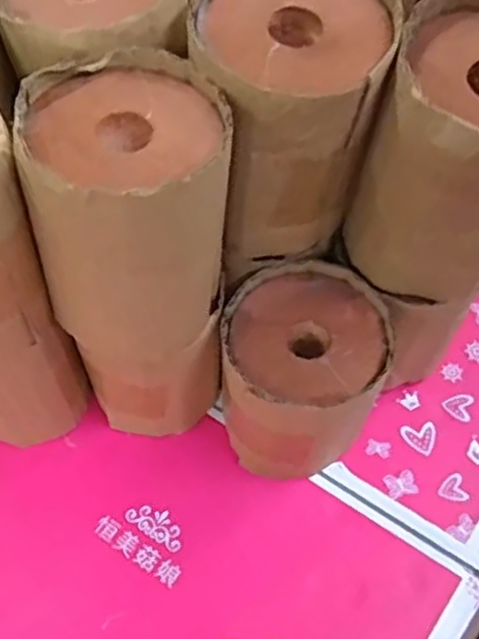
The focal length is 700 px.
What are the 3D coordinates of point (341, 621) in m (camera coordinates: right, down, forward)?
(0.058, 0.170, 0.378)

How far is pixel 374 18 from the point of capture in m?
0.316

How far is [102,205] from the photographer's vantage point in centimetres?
26.2

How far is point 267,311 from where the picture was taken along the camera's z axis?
0.372 m

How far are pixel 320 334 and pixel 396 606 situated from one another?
0.532 ft

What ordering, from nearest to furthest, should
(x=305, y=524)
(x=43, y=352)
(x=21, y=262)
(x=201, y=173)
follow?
(x=201, y=173) → (x=21, y=262) → (x=43, y=352) → (x=305, y=524)

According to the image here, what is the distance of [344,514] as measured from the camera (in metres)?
0.413

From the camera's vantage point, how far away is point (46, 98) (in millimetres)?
300

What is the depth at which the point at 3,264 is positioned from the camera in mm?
296

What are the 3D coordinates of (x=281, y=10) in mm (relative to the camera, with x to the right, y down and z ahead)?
(16, -125, 317)

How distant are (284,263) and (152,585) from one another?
19.7cm

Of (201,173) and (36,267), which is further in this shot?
(36,267)

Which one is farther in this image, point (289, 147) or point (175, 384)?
point (175, 384)

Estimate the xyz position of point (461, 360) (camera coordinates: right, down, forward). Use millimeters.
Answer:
(146, 29, 475)

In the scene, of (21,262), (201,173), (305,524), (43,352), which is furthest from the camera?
(305,524)

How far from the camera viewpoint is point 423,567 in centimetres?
39.8

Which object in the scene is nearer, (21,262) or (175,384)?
(21,262)

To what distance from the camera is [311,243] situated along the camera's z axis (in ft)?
1.222

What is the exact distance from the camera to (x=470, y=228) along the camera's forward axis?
32.4 centimetres

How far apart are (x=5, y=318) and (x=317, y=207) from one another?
15.5 cm

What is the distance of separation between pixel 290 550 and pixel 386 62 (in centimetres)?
25.6

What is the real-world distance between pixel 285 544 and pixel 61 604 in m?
0.135

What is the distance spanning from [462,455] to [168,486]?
18.4 cm
